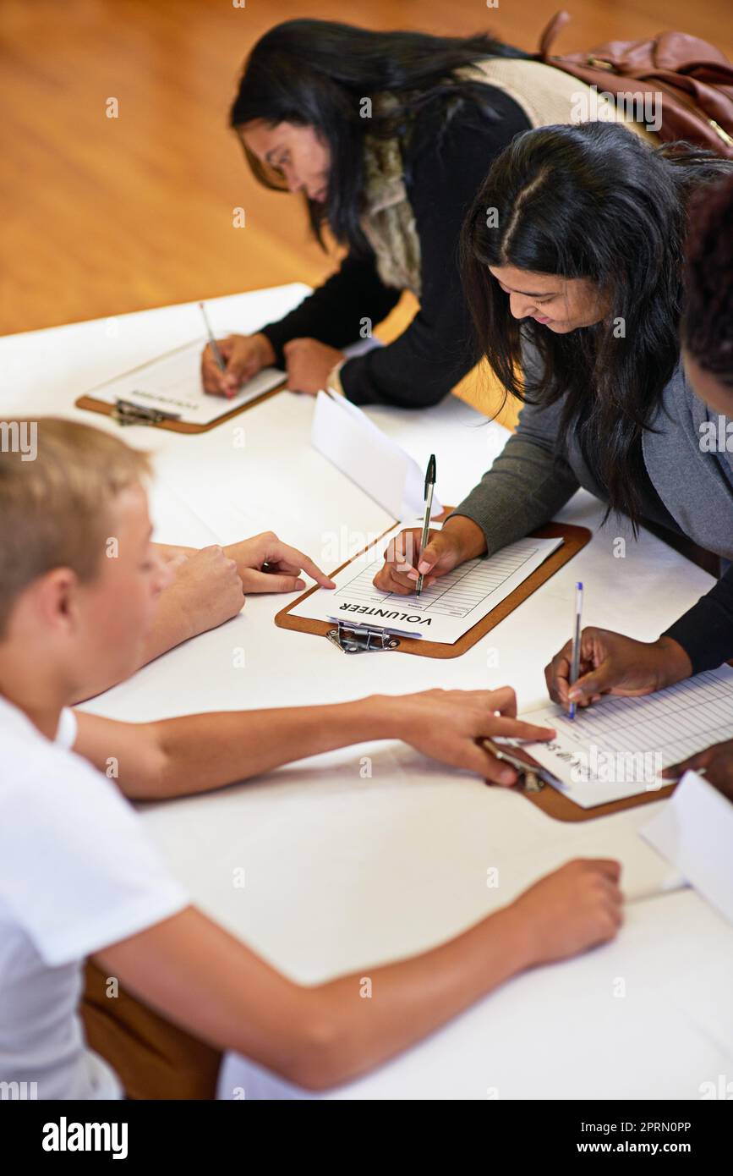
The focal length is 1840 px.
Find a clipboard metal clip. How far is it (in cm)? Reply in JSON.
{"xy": [361, 639], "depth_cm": 179.5}
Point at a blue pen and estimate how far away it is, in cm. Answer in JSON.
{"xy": [576, 644], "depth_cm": 166.2}
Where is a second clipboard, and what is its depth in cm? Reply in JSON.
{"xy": [470, 635], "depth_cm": 179.4}
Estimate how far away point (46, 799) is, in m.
1.298
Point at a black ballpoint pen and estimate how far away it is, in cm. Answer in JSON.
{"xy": [428, 509], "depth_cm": 184.8}
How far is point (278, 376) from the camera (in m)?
2.371
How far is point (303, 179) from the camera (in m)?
2.209
